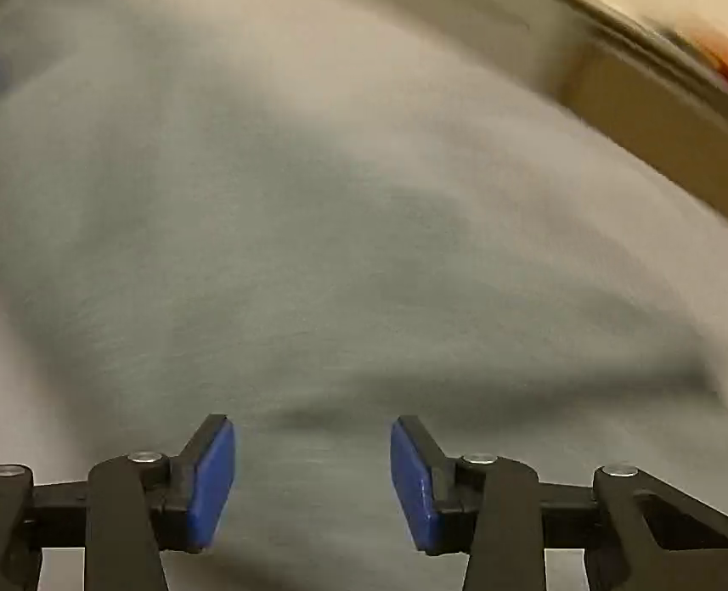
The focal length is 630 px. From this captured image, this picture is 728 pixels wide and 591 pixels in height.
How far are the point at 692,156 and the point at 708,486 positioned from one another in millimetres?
1254

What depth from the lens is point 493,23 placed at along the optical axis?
5.013 feet

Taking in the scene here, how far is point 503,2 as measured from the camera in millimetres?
1489

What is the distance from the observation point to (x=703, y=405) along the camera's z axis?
35.3 cm

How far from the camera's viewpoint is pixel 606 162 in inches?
21.08

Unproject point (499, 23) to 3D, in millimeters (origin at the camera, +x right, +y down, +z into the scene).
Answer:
(361, -706, 1517)

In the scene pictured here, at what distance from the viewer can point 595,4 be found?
1398 mm

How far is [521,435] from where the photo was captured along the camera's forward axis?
28.6 cm

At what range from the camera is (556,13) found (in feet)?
4.65

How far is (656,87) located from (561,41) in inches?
10.61

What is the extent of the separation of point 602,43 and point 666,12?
1.271 ft

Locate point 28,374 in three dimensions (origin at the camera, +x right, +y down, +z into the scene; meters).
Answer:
(-0.146, 0.035, 0.248)

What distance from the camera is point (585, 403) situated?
31.2 cm

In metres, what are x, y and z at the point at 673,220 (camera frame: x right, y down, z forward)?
(0.272, -0.066, 0.506)

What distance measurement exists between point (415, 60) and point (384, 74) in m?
0.07

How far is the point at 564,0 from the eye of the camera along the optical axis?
1397mm

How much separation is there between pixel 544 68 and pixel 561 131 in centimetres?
107.3

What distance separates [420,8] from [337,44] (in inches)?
49.29
